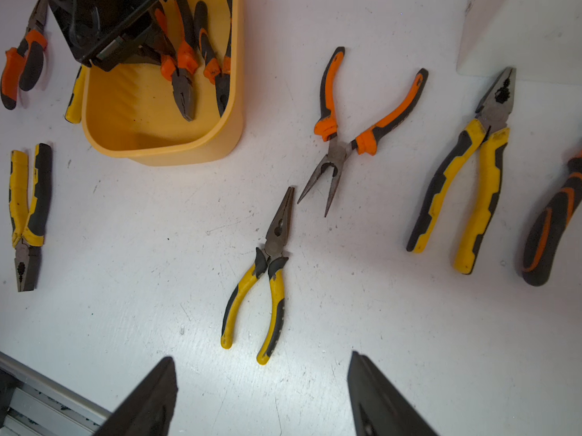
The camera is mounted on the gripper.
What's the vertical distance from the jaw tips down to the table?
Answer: 0.173 m
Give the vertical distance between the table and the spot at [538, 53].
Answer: 0.033 m
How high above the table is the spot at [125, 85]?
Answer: 0.020 m
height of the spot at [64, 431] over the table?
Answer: 0.000 m
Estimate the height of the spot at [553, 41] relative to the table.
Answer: 0.046 m
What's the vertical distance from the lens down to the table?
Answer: 0.273 m
